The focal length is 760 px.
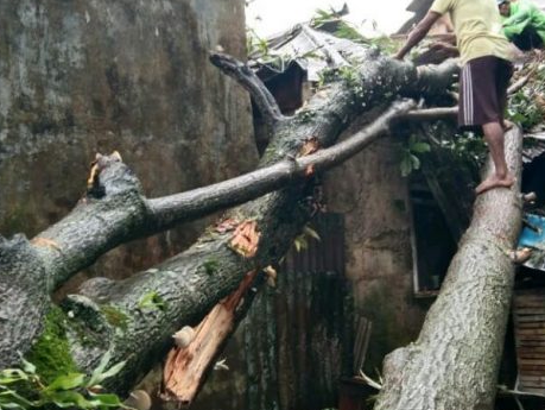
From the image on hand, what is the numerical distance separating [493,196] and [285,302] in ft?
5.66

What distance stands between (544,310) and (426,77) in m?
2.13

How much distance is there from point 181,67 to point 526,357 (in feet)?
11.5

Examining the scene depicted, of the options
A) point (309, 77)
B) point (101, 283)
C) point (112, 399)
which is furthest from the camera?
point (309, 77)

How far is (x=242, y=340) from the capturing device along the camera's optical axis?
542cm

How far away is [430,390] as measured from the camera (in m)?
3.47

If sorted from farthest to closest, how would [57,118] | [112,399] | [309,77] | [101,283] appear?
1. [309,77]
2. [57,118]
3. [101,283]
4. [112,399]

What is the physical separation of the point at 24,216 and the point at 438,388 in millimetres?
2617

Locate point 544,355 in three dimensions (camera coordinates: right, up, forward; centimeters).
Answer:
(214, -119, 595)

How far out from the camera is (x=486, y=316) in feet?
14.1

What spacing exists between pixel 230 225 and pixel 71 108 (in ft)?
4.43

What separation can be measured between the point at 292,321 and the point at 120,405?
10.3 ft

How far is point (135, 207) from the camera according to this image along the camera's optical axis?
364 cm

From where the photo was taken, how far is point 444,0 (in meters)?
5.74

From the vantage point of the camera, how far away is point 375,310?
20.4 ft

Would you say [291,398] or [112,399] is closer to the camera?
[112,399]

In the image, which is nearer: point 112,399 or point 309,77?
point 112,399

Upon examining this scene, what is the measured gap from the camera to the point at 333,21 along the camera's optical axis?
24.4ft

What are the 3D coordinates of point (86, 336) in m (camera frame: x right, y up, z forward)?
(-0.74, -0.52, 3.11)

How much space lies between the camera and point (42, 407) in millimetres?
2626

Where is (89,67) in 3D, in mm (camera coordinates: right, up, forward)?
(-1191, 901, 5036)

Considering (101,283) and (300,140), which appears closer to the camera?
(101,283)

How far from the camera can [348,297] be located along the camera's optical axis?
20.1 feet
